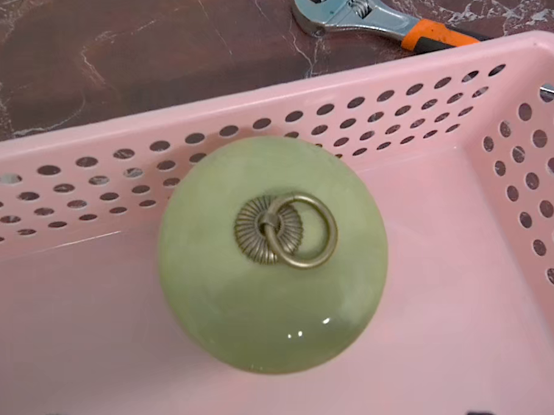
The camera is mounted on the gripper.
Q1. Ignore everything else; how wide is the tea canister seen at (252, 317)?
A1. about 7.7 centimeters

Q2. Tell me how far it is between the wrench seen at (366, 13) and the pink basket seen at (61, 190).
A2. about 22.6 centimeters

